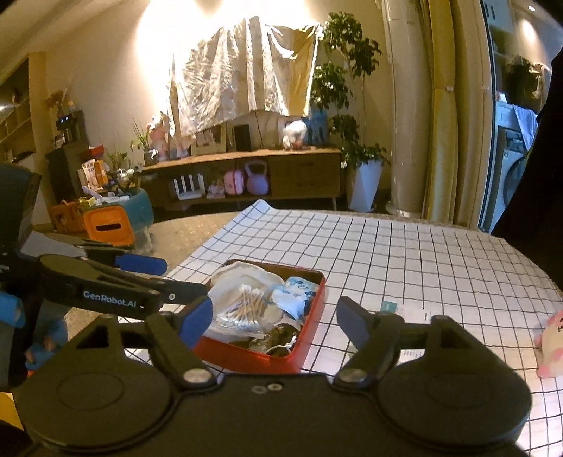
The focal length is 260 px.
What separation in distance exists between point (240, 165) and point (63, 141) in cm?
202.1

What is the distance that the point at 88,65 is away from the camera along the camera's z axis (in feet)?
5.816

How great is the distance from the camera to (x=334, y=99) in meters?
1.636

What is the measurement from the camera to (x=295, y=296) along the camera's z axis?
14.12 inches

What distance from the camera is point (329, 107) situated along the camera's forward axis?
1744 millimetres

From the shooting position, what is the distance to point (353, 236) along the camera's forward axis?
63.8cm

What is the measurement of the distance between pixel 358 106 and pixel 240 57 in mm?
962

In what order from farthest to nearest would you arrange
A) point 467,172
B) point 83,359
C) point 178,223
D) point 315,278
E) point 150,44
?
1. point 150,44
2. point 467,172
3. point 178,223
4. point 315,278
5. point 83,359

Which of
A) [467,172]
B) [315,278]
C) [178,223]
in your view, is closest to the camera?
[315,278]

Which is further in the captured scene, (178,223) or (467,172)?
(467,172)

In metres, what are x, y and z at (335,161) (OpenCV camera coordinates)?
(0.405, -0.541, 1.721)

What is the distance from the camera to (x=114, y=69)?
1786 millimetres

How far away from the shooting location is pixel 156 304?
15.6 cm

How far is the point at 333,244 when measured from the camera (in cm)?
60.9

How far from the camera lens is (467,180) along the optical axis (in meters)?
1.320

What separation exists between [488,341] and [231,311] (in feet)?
1.341

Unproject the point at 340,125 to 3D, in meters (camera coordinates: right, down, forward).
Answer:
(0.468, -0.843, 1.754)

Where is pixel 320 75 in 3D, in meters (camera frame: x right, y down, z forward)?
(0.304, -1.134, 1.533)

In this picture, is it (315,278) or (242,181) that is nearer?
(315,278)

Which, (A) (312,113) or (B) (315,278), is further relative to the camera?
(A) (312,113)

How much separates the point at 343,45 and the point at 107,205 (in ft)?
5.758

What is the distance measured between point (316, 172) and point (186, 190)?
1.097 meters

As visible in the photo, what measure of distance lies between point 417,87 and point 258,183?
1326 mm
